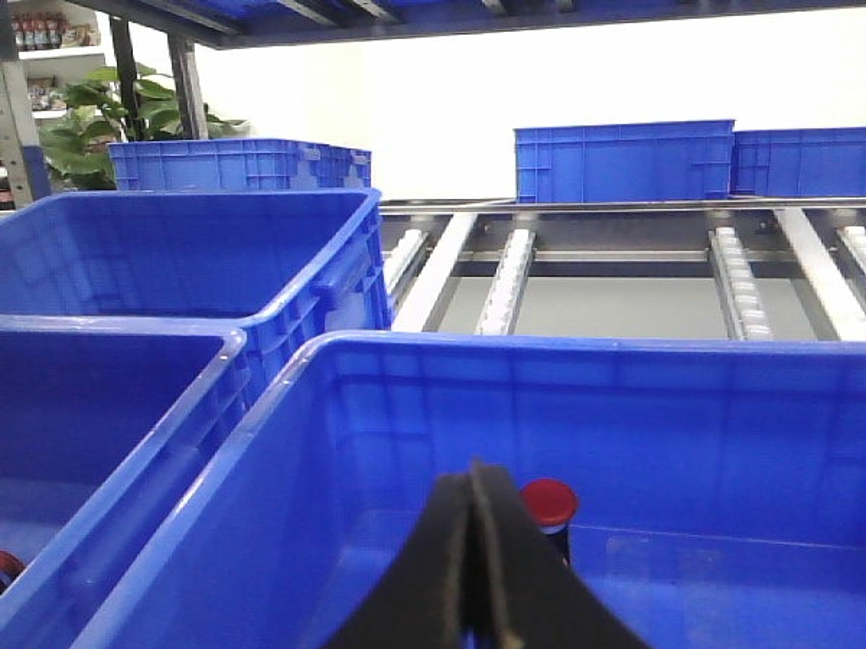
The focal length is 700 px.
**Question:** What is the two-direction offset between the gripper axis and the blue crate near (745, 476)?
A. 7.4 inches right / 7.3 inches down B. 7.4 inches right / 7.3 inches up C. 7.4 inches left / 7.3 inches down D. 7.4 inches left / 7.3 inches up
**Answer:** A.

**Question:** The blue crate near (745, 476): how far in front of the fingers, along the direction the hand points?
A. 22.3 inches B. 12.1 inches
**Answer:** B.

